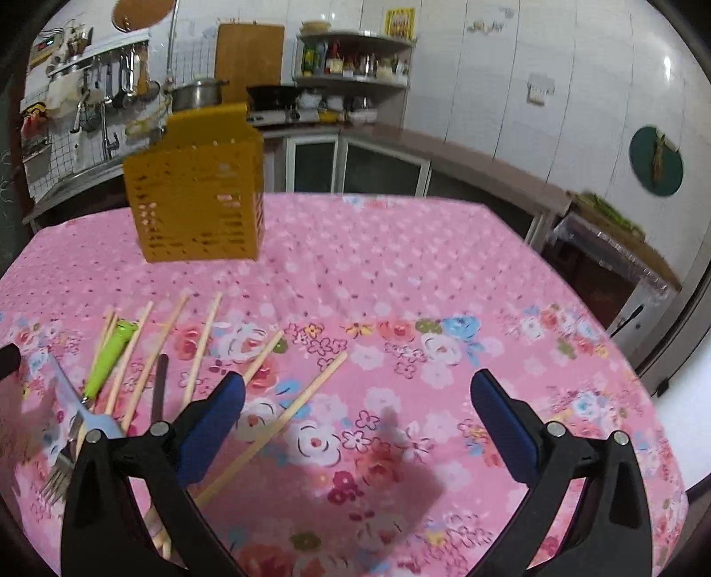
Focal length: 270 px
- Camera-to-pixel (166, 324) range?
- 8 in
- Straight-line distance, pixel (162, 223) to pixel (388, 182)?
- 44 in
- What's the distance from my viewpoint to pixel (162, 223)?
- 9 in
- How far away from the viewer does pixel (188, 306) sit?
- 9 in
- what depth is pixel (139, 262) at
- 10 in
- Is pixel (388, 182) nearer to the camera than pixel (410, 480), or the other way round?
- Pixel (410, 480)
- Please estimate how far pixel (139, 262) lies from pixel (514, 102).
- 65 in
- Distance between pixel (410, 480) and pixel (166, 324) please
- 9 in
